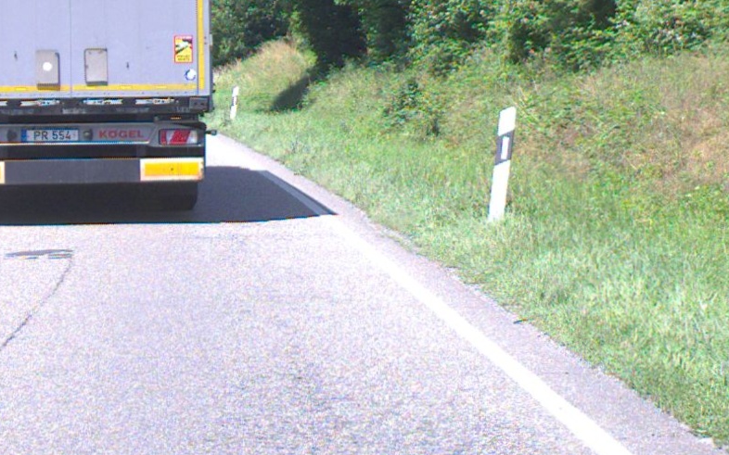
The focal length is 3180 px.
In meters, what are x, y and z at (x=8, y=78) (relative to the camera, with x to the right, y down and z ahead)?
(-3.10, -1.29, 27.63)

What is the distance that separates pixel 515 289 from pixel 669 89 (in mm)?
15716

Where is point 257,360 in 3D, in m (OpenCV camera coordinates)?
(-0.54, 0.66, 16.07)

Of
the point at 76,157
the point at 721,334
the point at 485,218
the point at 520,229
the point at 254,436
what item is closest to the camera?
the point at 254,436

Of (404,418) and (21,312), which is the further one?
(21,312)

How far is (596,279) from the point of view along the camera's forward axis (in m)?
19.5

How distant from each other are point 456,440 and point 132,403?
5.72 ft

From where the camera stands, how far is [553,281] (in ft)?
66.5

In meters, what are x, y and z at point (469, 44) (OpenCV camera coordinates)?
(2.13, -3.68, 64.51)

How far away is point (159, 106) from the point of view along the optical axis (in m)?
27.8

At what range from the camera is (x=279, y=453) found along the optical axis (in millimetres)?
12380

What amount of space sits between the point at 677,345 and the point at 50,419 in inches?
164

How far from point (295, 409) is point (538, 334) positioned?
13.6 ft

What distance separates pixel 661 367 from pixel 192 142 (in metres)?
12.9

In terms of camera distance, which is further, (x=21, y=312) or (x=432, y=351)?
(x=21, y=312)

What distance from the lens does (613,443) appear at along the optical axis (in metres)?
12.8

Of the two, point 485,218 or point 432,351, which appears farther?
point 485,218

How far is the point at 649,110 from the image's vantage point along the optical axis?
117 ft

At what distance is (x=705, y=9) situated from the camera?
4090cm

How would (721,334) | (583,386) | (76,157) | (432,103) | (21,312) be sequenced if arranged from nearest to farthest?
(583,386), (721,334), (21,312), (76,157), (432,103)

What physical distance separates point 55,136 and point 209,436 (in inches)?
605

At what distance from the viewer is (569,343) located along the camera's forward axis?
1707 centimetres

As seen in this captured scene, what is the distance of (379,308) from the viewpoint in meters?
19.5
